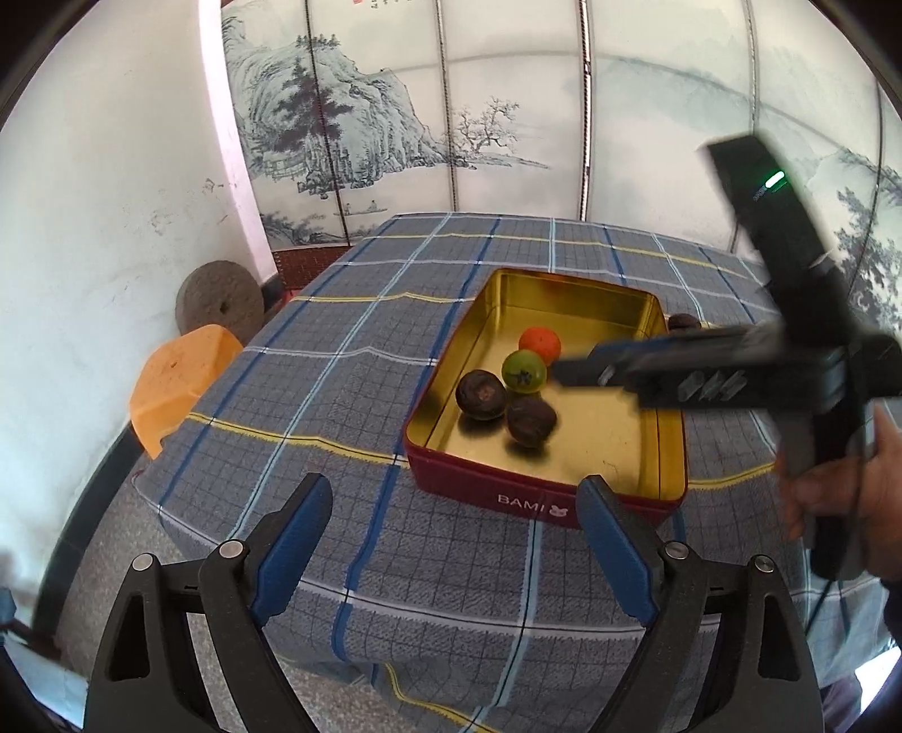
What would you say the width of the dark brown fruit @ (480, 395) is (cm)?

4.0 cm

For this image, determine the depth of the dark brown fruit @ (480, 395). Measure in cm.

25.5 cm

Depth to the green fruit @ (524, 372), please. Measure in cm.

26.5 cm

